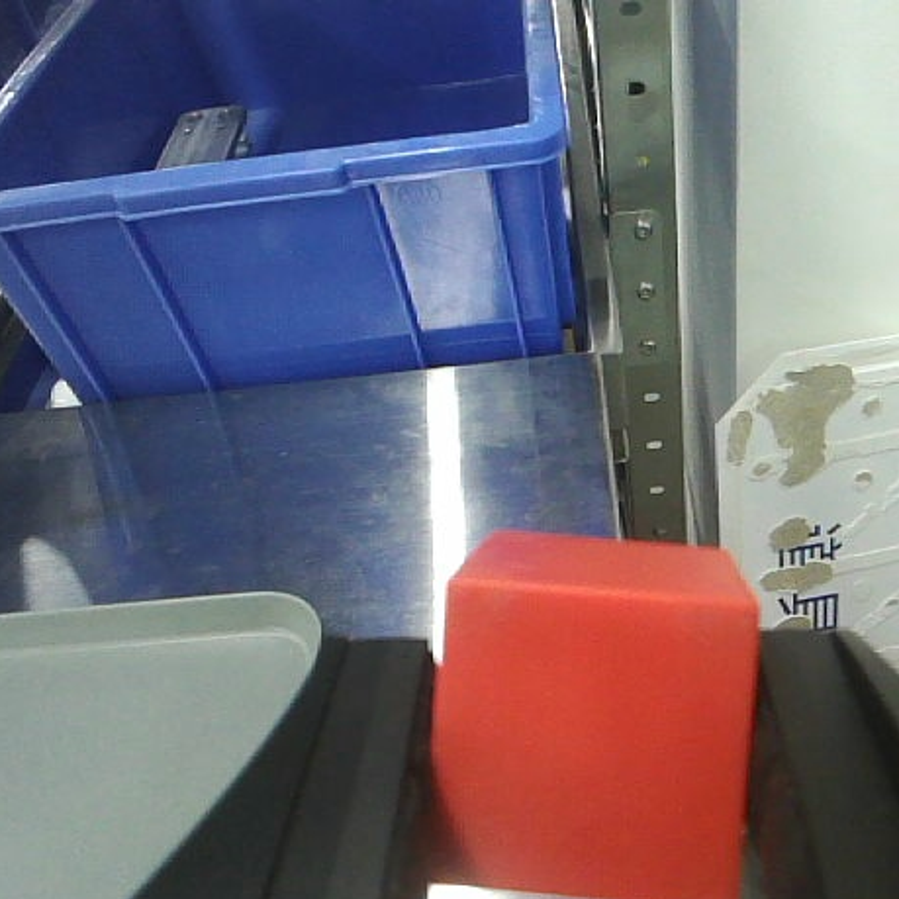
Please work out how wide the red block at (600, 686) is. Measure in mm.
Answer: That'd be about 32mm.
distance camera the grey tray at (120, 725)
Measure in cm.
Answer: That's 37.5cm.
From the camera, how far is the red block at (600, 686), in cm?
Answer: Around 9.7cm.
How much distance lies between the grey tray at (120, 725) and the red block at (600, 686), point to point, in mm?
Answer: The distance is about 344mm.
